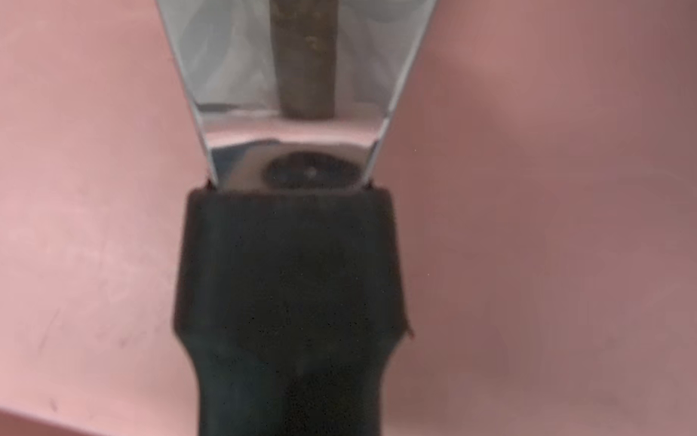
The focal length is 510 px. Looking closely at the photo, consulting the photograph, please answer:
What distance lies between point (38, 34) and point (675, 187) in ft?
0.424

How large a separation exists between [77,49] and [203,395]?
0.068 meters

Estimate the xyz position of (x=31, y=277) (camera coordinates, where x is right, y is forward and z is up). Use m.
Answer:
(-0.070, 0.105, -0.012)

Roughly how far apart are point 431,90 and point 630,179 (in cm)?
4.3

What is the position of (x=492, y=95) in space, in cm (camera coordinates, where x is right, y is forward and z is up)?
(2.7, 10.2, 2.2)

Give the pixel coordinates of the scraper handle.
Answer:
(284,293)

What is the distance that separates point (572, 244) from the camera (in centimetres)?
11.2

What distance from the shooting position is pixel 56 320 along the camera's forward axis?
108mm

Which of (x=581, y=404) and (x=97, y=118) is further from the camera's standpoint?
(x=581, y=404)

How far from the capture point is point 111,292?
0.107m

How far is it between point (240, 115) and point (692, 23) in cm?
8.6

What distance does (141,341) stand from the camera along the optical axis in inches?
4.34

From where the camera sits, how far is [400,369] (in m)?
0.116

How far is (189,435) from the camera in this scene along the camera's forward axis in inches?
4.63

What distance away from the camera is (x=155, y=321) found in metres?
0.109

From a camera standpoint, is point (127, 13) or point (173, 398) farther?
point (173, 398)

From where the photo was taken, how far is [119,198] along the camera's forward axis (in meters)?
0.101
